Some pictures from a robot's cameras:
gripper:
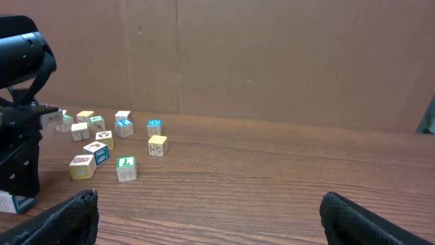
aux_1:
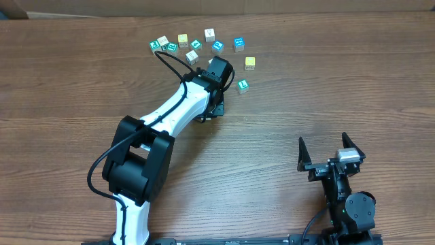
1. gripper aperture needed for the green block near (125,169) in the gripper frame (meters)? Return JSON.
{"answer_m": 0.032}
